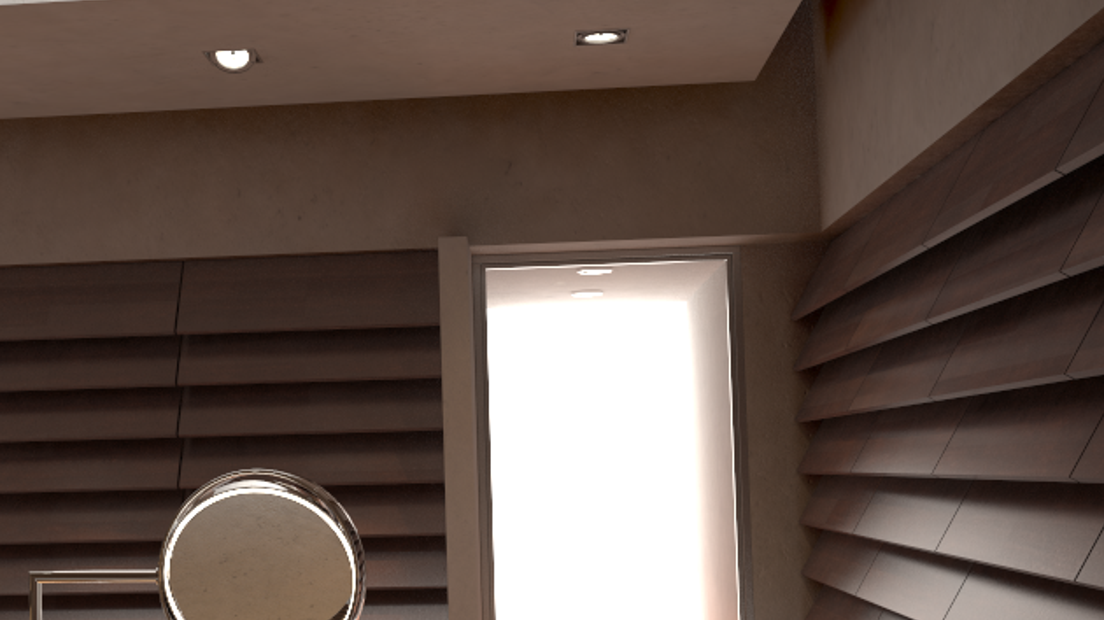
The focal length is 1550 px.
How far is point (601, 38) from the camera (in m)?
4.744
